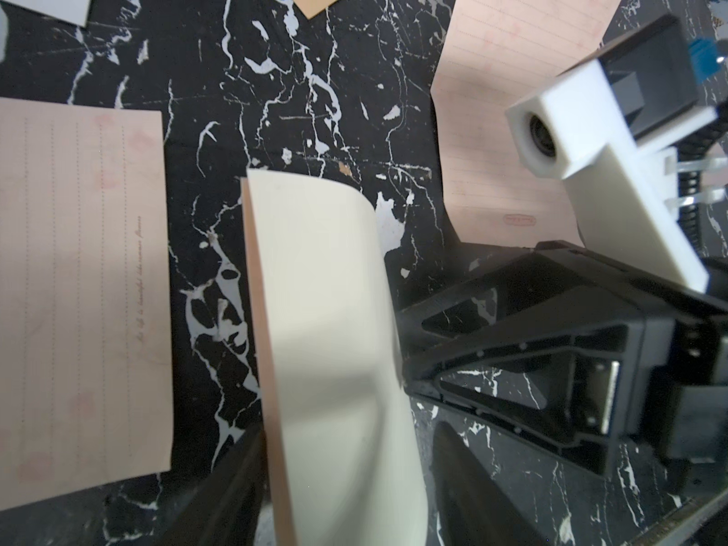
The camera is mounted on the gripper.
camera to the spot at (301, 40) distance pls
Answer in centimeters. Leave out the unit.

17.0

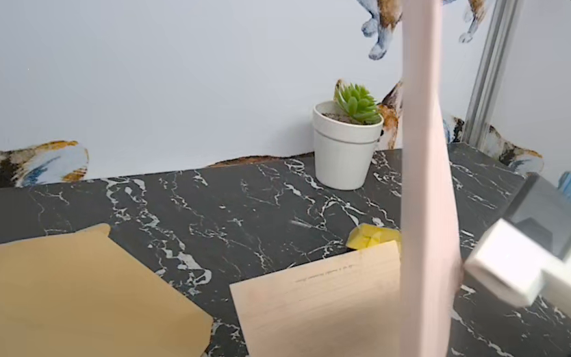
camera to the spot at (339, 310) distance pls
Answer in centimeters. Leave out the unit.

32.6

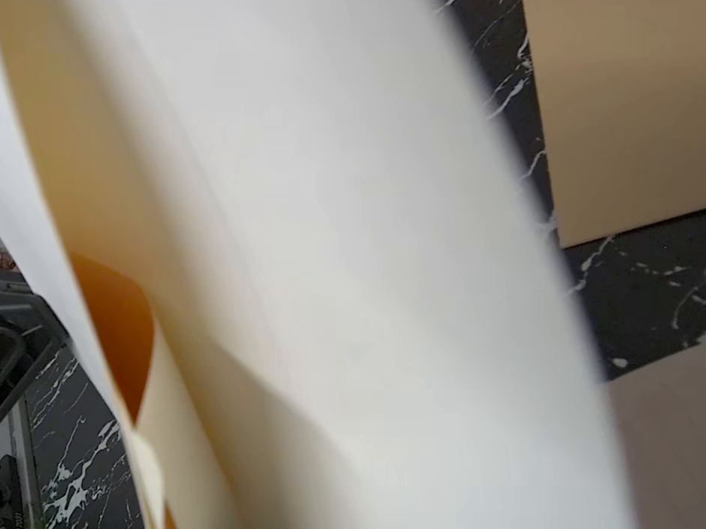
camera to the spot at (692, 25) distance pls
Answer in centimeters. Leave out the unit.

27.9

